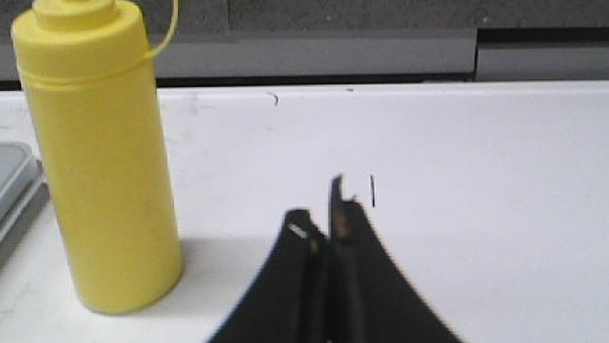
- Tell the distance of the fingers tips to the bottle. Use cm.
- approximately 22.0 cm
